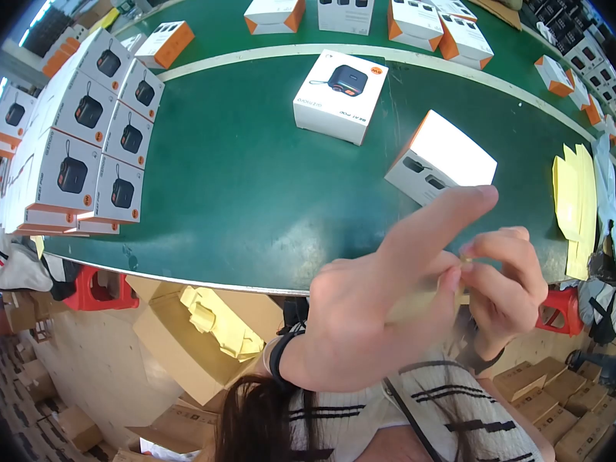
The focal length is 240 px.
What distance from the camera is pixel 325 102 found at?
26.2 centimetres

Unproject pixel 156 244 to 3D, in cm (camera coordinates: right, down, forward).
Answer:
(-25.6, 2.1, 34.0)

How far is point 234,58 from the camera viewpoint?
0.351 metres

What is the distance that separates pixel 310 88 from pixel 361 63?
8.5 cm

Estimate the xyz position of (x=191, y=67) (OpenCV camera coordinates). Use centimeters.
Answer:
(-24.3, -34.0, 36.0)

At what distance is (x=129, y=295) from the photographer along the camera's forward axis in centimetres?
101.8

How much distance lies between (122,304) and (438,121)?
1.543 m

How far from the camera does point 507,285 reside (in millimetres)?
91

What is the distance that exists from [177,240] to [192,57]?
1.355 ft

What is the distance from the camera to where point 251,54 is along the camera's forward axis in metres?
0.345

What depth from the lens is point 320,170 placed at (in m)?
0.321

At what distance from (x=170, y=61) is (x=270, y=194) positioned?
43.4 cm

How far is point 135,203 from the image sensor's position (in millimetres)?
334

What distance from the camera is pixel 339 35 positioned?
0.345 m

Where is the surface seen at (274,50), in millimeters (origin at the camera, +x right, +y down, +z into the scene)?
(-63, -336, 343)

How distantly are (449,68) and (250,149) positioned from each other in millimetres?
406

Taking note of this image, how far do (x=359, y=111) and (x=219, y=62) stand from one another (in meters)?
0.313

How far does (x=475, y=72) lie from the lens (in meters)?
0.310
